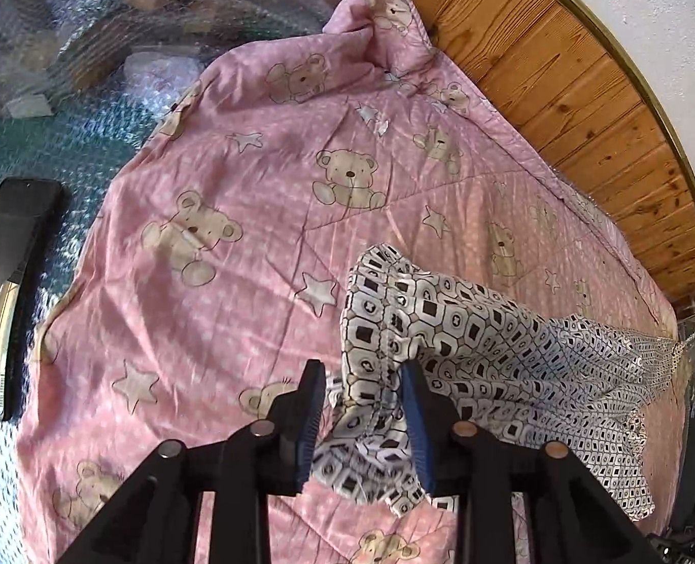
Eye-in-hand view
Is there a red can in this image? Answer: nope
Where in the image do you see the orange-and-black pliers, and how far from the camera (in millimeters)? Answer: I'd need a view that shows the orange-and-black pliers, and this one doesn't.
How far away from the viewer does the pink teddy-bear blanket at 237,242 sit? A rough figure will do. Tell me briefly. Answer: I'd say 181mm.
